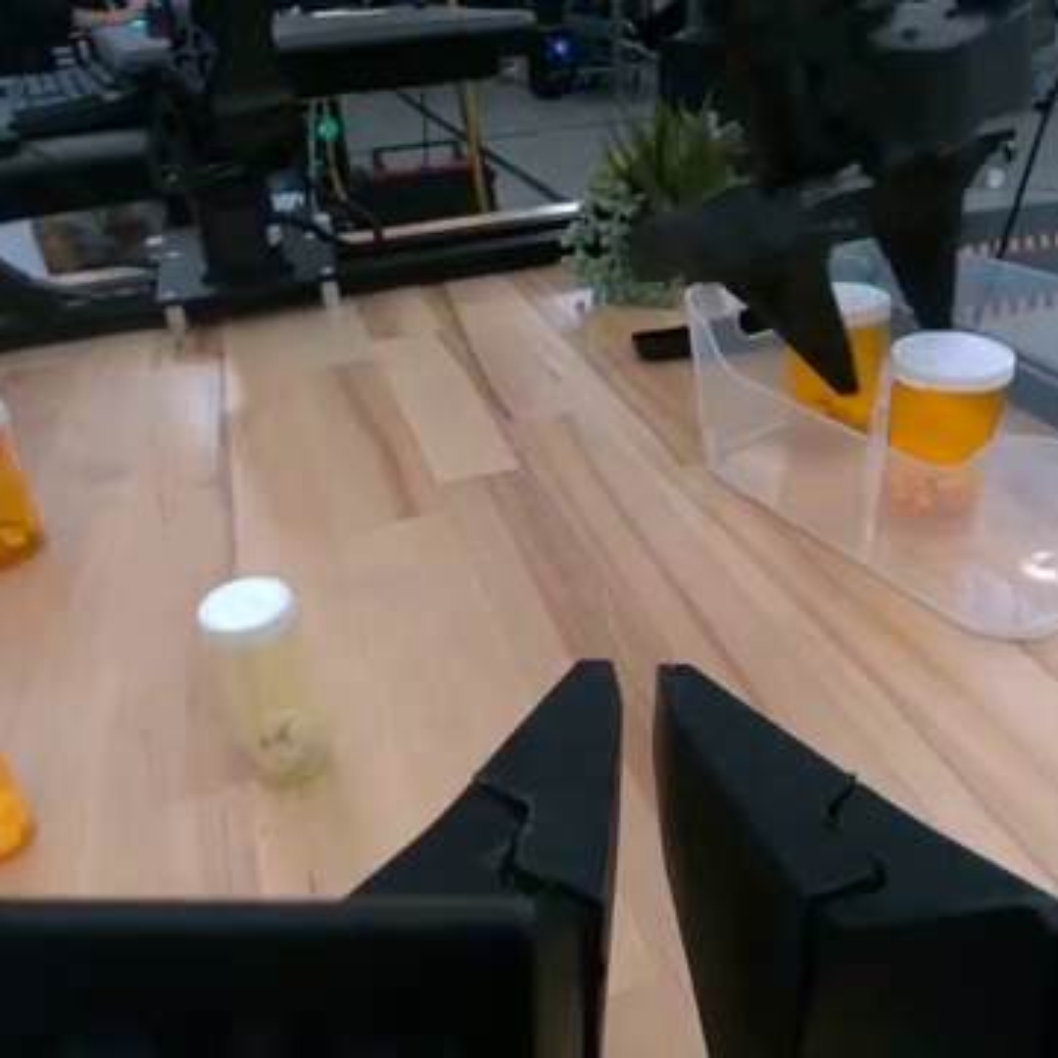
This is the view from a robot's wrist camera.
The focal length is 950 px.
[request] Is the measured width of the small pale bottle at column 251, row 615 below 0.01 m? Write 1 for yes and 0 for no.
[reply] 0
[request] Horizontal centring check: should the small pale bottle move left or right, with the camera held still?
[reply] right
